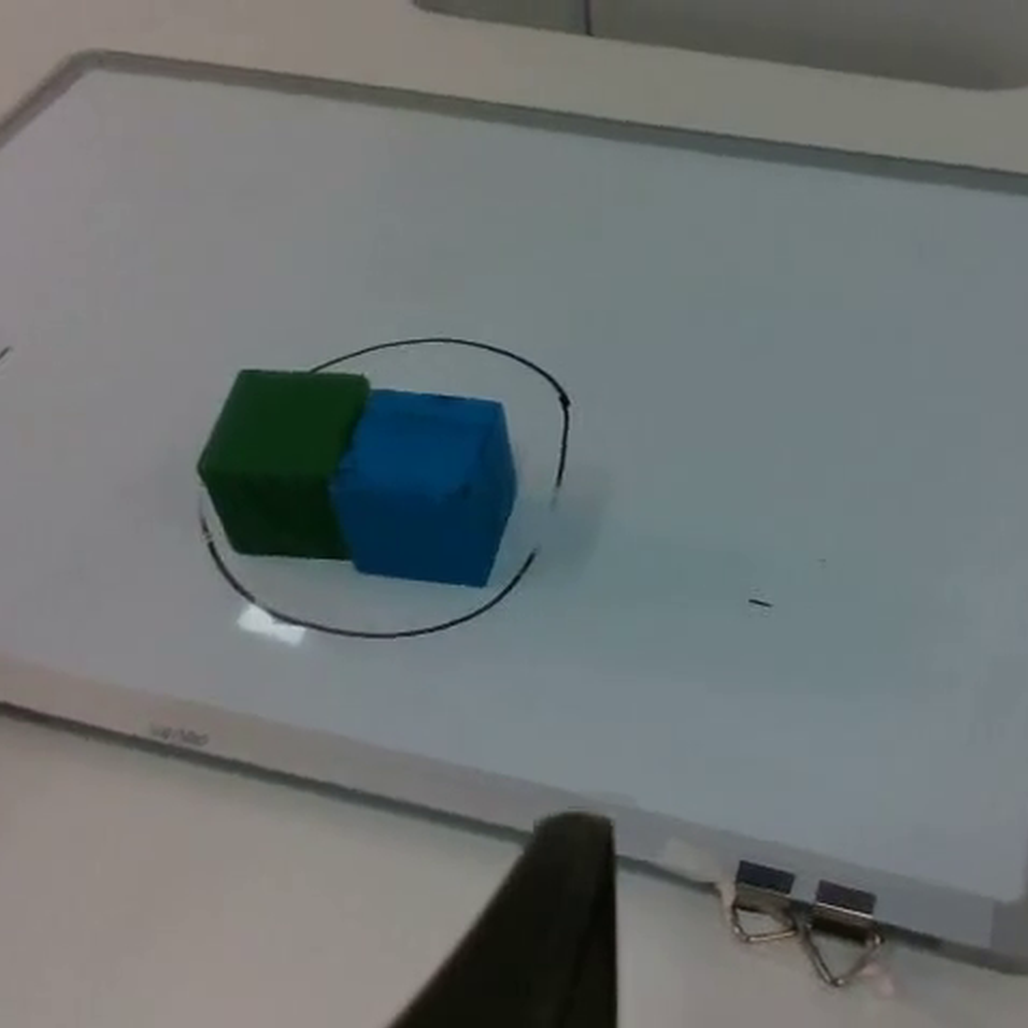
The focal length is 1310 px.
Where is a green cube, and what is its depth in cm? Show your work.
Position in the image: (278, 459)
Edges: (266, 554), (292, 373)
Apparent size = √((292 − 266)² + (554 − 373)²) = 183 px
True size ≈ 6.8 cm
Depth = focal length × true size ÷ apparent size = 1310 × 6.8 ÷ 183 = 48.7 cm
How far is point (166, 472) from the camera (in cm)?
53.0
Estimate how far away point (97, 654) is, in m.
0.472
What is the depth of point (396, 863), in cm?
41.9
